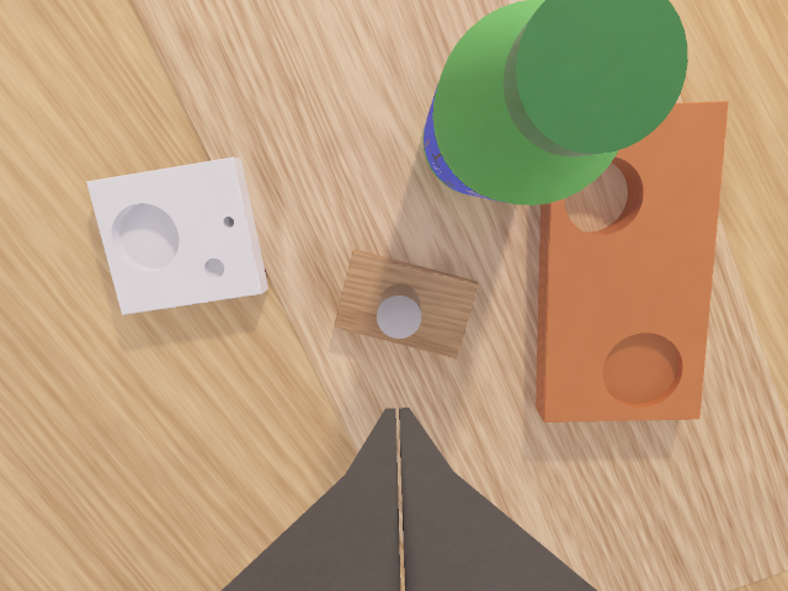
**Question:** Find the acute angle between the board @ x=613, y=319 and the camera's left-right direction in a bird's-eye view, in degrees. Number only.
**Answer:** 88

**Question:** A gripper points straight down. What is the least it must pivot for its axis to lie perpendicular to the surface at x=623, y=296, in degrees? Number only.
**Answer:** 0

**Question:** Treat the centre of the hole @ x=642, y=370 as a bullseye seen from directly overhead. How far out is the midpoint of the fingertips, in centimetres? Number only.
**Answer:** 12.3

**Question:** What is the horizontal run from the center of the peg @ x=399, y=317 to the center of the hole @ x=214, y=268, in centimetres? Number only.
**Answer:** 9.2

